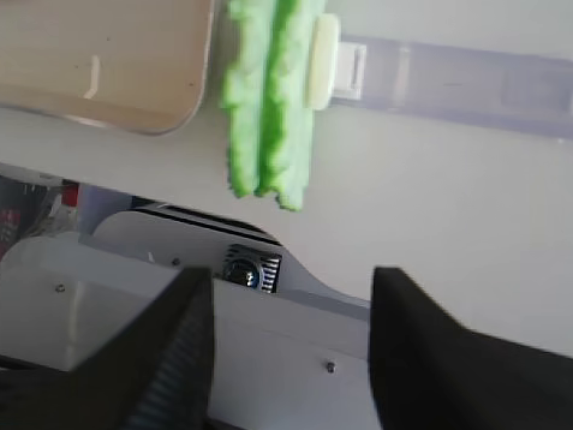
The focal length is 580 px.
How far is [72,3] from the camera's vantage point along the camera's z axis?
0.32 meters

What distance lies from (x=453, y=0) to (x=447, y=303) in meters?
0.14

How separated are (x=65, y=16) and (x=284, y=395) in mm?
394

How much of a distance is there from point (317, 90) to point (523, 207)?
0.12 meters

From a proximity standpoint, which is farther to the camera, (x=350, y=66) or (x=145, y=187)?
(x=145, y=187)

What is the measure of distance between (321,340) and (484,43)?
35.3 cm

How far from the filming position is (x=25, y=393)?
0.48m

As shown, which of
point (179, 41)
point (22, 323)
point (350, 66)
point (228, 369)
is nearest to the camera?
point (350, 66)

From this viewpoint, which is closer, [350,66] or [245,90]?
[245,90]

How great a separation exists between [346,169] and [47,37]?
182 mm

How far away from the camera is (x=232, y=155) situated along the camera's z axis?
18.7cm

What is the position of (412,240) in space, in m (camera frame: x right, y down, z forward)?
(0.062, 0.013, 0.287)

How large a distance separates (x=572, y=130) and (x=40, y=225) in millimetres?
1132

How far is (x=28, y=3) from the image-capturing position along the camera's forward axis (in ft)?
1.06

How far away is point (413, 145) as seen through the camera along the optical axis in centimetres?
27.9

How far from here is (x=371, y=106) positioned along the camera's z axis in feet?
0.92

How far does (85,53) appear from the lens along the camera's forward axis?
0.32m

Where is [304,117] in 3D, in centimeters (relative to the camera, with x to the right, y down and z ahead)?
(0.7, -3.9, 22.9)

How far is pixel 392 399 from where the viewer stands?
10.4 cm

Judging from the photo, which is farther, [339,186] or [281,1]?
[339,186]

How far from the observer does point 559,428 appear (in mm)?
65

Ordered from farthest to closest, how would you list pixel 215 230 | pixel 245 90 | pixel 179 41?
pixel 215 230
pixel 179 41
pixel 245 90

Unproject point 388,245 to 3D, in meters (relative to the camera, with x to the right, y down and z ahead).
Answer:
(0.051, 0.015, 0.291)
